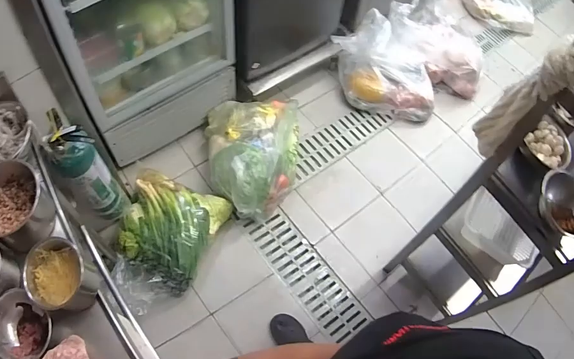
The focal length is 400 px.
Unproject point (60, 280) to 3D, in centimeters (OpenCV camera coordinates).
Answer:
(-42.3, 19.9, 63.8)

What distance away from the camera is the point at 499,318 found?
1520 millimetres

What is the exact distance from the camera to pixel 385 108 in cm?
196.4

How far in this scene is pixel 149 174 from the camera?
4.972 feet

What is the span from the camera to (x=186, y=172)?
1729mm

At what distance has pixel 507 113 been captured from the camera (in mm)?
666

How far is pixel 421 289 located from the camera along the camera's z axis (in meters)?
1.44

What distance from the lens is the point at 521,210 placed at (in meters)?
0.83

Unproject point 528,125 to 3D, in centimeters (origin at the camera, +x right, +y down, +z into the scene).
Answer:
(48.8, -10.1, 68.5)

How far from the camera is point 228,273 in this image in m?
1.56

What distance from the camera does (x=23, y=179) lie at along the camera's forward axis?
2.378ft

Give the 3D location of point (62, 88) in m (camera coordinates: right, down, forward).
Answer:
(-0.641, -0.252, 0.976)
